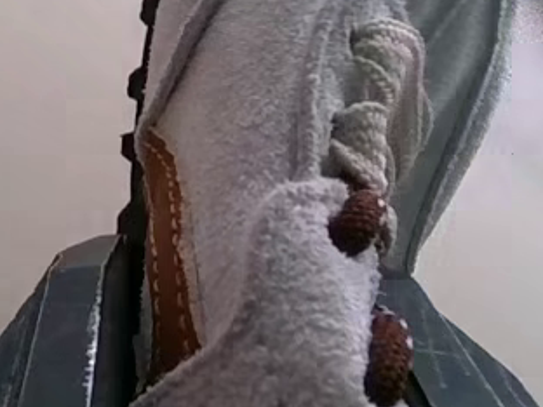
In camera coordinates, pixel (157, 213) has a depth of 0.07 metres.
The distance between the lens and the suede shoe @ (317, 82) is 0.07 metres.
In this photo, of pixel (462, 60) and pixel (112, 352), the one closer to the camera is pixel (112, 352).
